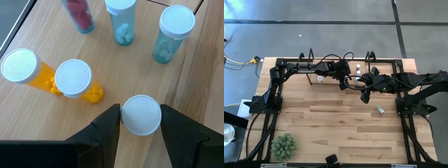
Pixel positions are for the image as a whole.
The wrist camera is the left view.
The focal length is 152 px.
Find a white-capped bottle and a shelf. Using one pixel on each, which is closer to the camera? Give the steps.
White-capped bottle: at (140, 115), depth ≈ 9.4 cm
Shelf: at (202, 61), depth ≈ 21.4 cm
Depths: 9.4 < 21.4
Closer: white-capped bottle
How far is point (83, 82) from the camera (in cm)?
10.2
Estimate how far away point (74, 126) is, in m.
0.152
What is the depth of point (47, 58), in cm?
17.2
